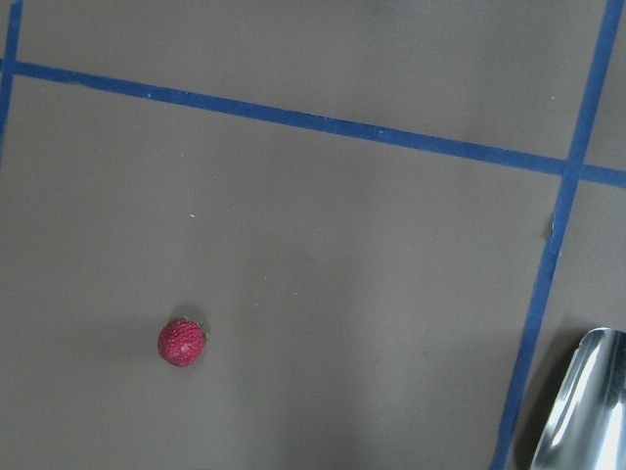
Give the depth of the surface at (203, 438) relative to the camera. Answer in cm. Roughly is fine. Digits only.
33
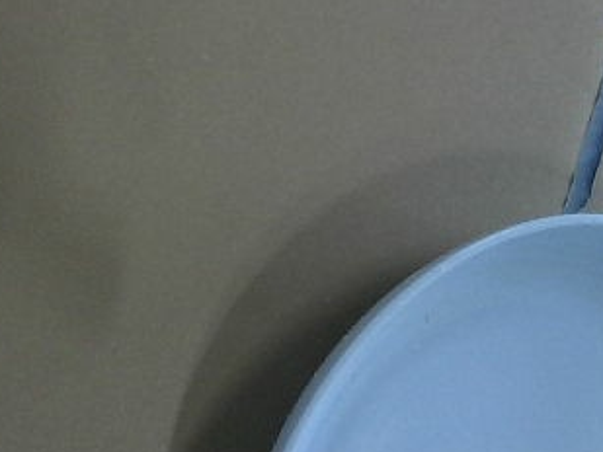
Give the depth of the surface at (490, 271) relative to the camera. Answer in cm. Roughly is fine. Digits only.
25
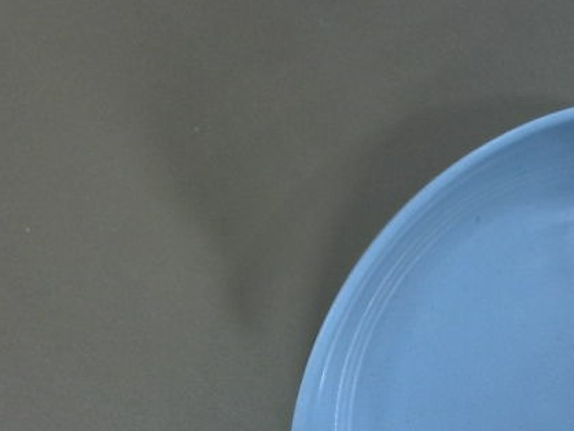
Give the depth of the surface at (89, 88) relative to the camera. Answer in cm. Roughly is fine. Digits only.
17
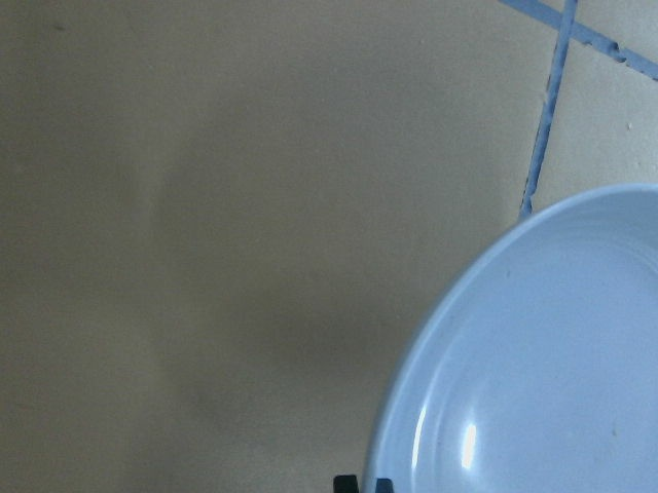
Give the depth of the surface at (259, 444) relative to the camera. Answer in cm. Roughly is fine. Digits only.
24
